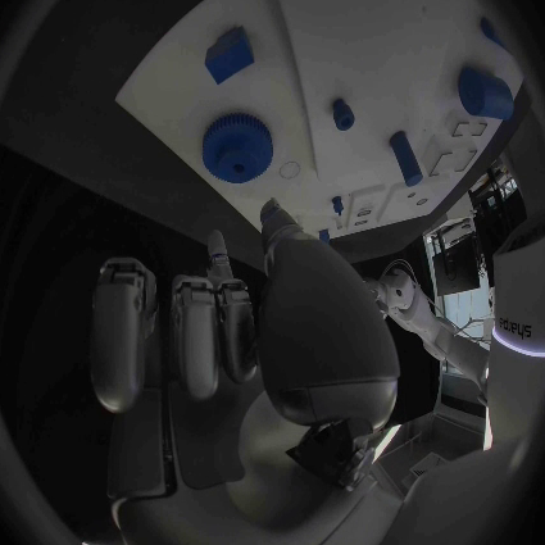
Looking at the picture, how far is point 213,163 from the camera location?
125mm

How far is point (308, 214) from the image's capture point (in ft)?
0.884

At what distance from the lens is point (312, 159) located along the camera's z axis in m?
0.160

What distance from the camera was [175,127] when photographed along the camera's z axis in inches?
4.01

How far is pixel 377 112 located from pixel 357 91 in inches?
1.06

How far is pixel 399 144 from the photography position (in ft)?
0.362

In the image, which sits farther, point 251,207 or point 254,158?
point 251,207

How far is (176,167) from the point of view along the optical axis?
0.142 m

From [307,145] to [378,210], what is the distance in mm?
211

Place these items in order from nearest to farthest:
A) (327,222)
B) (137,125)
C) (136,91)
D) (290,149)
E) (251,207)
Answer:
(136,91) → (137,125) → (290,149) → (251,207) → (327,222)

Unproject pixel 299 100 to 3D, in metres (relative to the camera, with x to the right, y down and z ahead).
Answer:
(0.022, -0.101, 0.102)

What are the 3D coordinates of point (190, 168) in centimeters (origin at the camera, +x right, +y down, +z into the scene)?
(-8.2, -8.4, 14.8)

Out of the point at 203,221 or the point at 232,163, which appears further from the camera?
the point at 203,221

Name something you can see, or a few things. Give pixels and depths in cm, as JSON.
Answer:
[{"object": "gear", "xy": [237, 148], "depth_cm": 11.4}]

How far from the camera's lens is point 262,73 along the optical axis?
0.081 meters

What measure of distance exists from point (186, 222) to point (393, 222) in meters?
0.423

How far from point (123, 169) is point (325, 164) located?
20.8 cm

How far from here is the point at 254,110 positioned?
0.106 m
